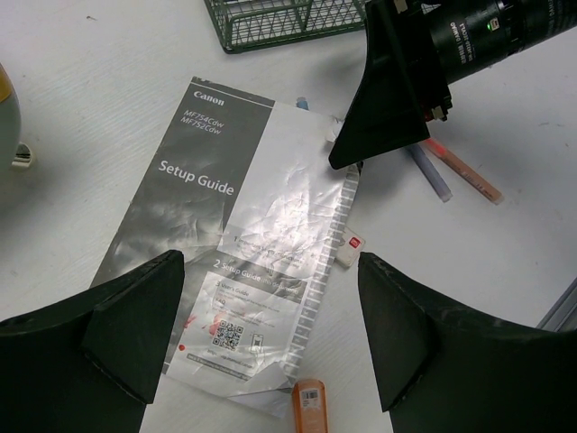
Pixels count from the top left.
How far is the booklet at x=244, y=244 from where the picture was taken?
Around 30.6 cm.

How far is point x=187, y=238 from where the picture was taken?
Around 30.6 cm.

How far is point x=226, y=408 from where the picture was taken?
Around 29.0 cm.

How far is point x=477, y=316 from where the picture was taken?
Around 8.0 cm.

